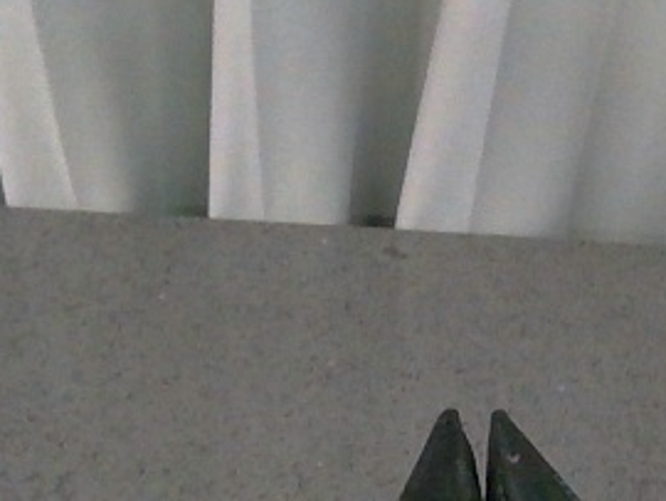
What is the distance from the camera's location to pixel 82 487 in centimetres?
44.9

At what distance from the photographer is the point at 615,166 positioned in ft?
1.97

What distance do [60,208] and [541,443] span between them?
0.34m

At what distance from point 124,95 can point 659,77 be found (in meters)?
0.31

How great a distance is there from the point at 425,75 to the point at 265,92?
0.310ft

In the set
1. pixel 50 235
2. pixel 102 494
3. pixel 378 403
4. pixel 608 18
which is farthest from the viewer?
pixel 50 235

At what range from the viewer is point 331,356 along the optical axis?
1.719 feet

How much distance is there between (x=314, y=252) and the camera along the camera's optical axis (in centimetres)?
60.4

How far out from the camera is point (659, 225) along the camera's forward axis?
24.55 inches

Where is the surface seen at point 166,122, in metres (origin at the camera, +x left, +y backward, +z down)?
(0.101, -0.604, -0.078)

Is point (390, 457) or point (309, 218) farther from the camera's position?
point (309, 218)

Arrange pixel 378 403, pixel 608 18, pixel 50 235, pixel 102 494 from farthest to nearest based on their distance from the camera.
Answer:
pixel 50 235 > pixel 608 18 > pixel 378 403 > pixel 102 494

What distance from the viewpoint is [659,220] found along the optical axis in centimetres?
62.1

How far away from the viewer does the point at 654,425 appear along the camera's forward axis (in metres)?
0.48

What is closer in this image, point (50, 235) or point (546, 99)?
point (546, 99)

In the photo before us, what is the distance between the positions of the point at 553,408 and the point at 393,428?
8.3 centimetres

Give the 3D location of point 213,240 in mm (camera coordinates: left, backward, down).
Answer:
(73, -613, -6)

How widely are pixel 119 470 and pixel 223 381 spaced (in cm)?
7.4

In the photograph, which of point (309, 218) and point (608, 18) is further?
point (309, 218)

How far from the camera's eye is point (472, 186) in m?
0.59

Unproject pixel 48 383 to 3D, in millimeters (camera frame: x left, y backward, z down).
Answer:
(144, -506, 68)

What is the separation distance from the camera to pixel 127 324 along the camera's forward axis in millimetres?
544

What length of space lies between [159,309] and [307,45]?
0.17m
